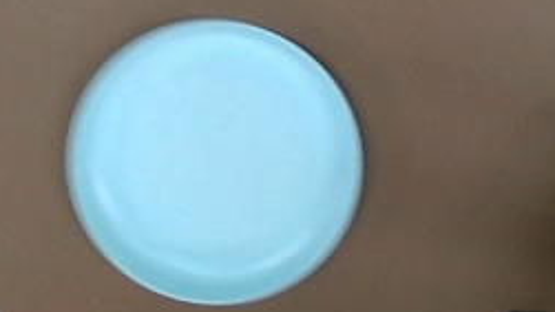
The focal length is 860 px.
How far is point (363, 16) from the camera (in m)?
0.562
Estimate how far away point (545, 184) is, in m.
0.576
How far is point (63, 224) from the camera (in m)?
0.567
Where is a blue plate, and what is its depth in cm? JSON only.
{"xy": [215, 158], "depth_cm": 55.9}
